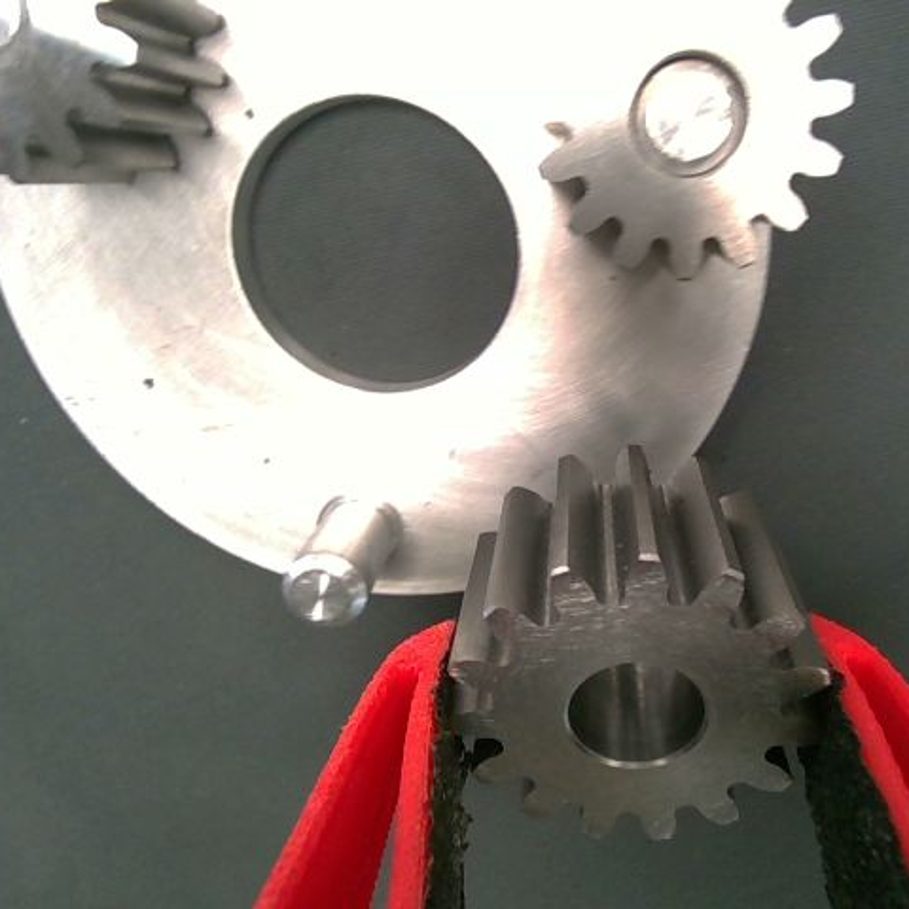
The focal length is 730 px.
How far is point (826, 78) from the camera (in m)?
0.122
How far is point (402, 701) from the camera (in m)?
0.080
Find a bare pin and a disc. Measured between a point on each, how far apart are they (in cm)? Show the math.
Bare pin: at (338, 565), depth ≈ 12.2 cm
Disc: at (158, 377), depth ≈ 13.4 cm
Offset in the image plane ≈ 5.0 cm
Depth offset = 13.4 − 12.2 = 1.2 cm
Straight-line distance = √(offset in the image plane² + depth offset²) = √(5.0² + 1.2²) = 5.1 cm
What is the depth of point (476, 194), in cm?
12.7
